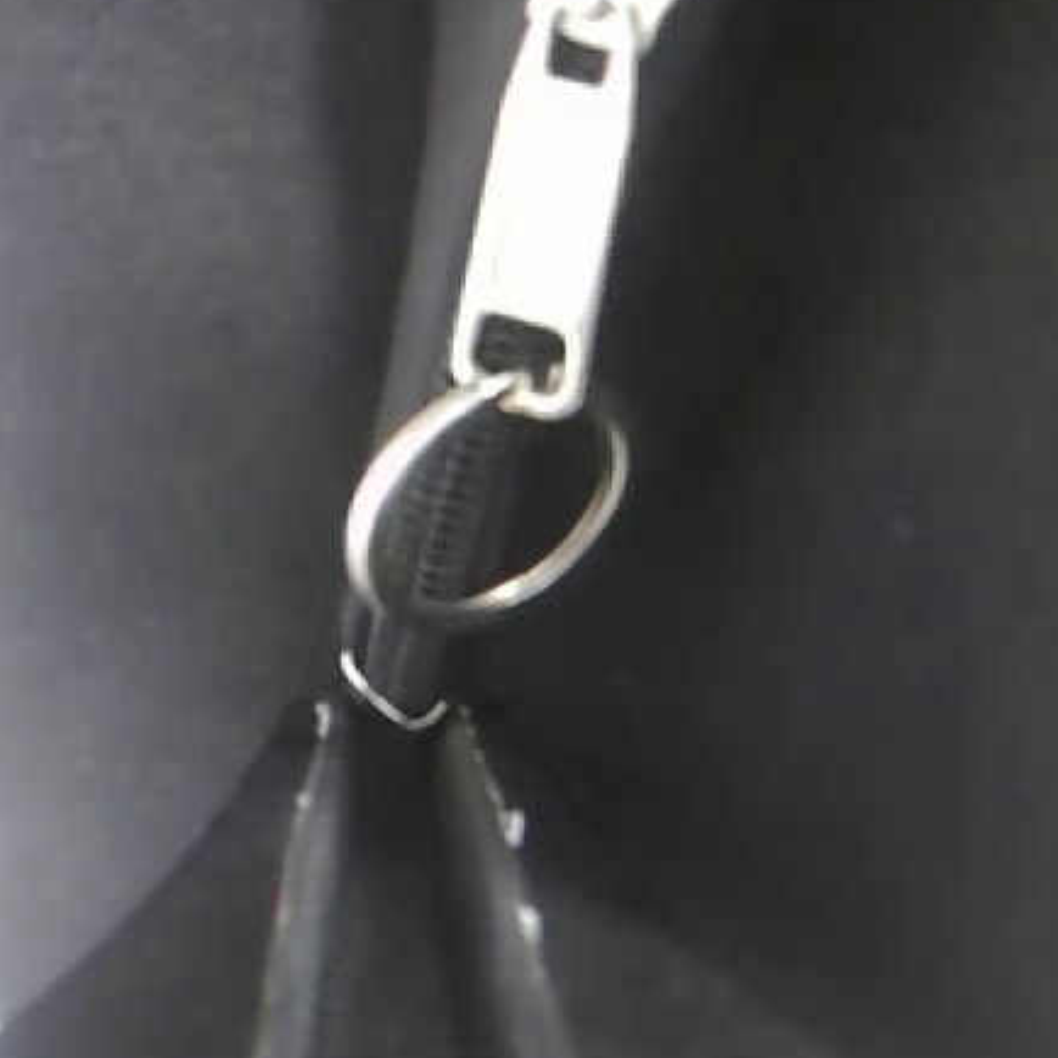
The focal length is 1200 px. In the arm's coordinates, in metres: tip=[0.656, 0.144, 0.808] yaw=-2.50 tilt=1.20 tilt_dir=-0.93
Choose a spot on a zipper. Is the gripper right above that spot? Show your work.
Zipper: at (427, 583)
Spot straight below the gripper: (395, 823)
Error right in the picture ≈ 0.002 m
Error up in the picture ≈ 0.009 m
Picture right, in the arm's axes = (cos(yaw), sin(yaw)) = (cos(-2.50), sin(-2.50)) = (-0.801, -0.598)
Picture up, in the arm's axes = (-sin(yaw), cos(yaw)) = (0.598, -0.801)
Move = error right × picture right + error up × picture up = 0.002 × (-0.801, -0.598) + 0.009 × (0.598, -0.801) = (0.004, -0.008) m
New position = tip + move = (0.656, 0.144) + (0.004, -0.008) = (0.660, 0.136) m
Distance to move = √(0.004² + (-0.008)²) = 0.009 m
Lined up (within 0.02 m)? 0.009 < 0.02, so yes
